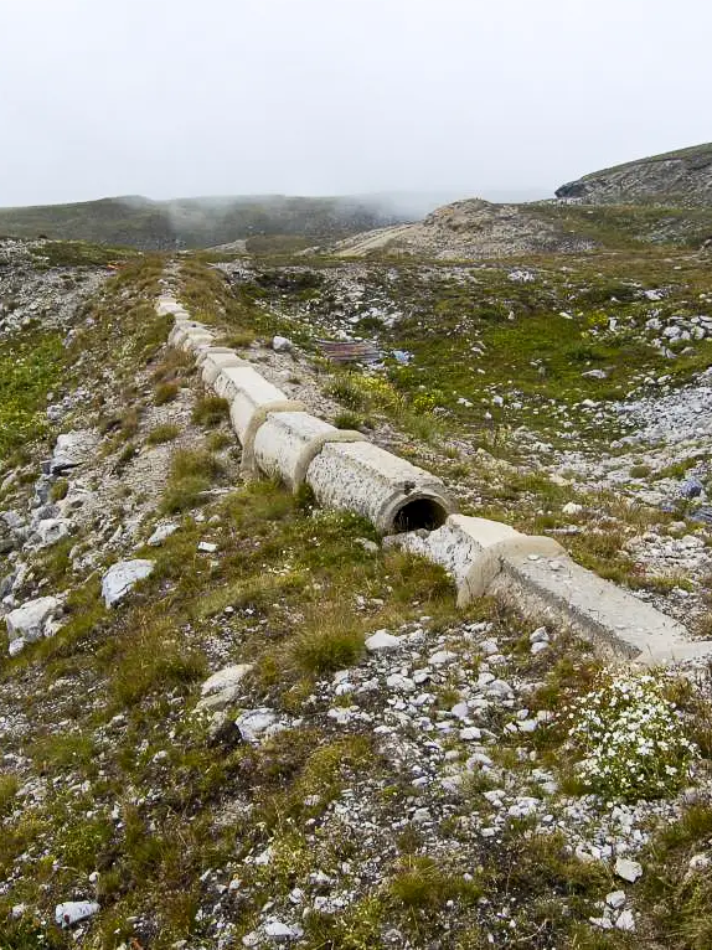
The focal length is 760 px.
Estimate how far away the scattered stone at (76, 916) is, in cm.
546.1
